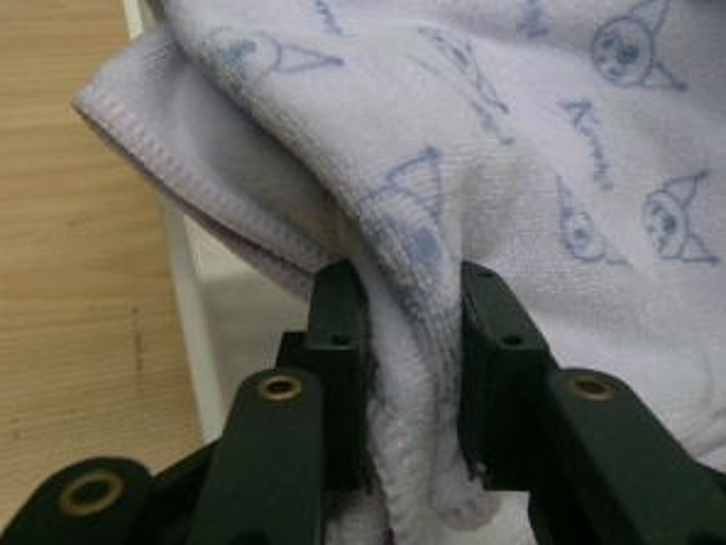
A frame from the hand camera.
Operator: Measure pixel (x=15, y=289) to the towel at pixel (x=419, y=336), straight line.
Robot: Roughly 199 mm
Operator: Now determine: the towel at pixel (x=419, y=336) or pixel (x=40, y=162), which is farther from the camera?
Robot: Pixel (x=40, y=162)
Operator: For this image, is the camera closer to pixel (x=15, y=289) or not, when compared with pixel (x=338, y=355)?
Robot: No
